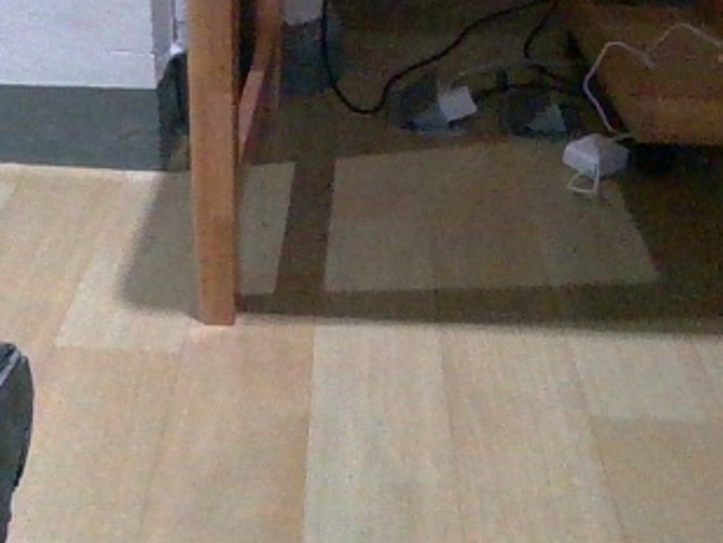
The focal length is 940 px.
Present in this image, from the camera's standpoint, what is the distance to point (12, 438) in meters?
0.094

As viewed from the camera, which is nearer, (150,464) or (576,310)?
(150,464)

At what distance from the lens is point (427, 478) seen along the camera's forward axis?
0.756m

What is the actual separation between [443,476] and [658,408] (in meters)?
0.213

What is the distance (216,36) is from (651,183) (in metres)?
0.635

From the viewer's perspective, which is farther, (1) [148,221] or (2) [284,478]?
(1) [148,221]

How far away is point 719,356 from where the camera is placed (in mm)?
897

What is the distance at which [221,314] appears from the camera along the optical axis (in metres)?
0.879

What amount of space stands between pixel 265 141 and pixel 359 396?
45.4 centimetres

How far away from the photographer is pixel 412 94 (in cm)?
129.8

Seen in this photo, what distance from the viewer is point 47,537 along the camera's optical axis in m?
0.686

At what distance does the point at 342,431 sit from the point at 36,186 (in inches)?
20.28

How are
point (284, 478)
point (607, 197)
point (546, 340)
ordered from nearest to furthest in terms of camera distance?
point (284, 478) < point (546, 340) < point (607, 197)

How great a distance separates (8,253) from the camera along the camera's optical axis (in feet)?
3.148

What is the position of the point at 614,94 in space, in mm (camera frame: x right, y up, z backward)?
(320, 225, -1185)

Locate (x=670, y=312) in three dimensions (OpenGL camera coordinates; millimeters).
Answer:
(306, -39, -950)

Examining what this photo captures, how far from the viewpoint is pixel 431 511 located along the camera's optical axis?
730mm
